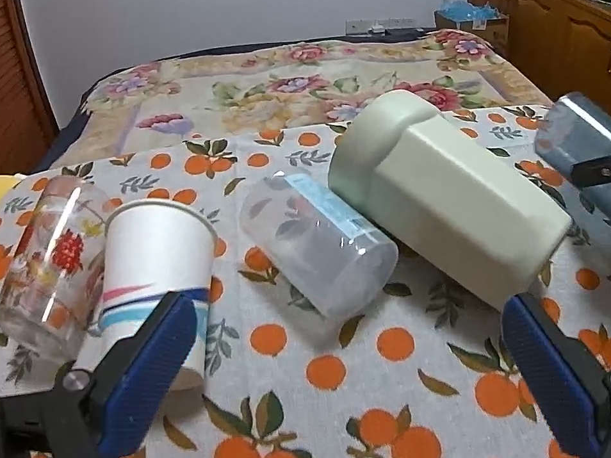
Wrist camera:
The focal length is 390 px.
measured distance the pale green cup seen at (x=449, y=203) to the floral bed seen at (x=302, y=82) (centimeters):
94.7
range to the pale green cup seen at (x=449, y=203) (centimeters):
20.2
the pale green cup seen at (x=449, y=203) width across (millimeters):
73
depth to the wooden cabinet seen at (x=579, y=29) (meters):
1.360
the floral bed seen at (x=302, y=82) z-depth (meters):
1.079
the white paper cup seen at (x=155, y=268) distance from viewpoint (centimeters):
17.0
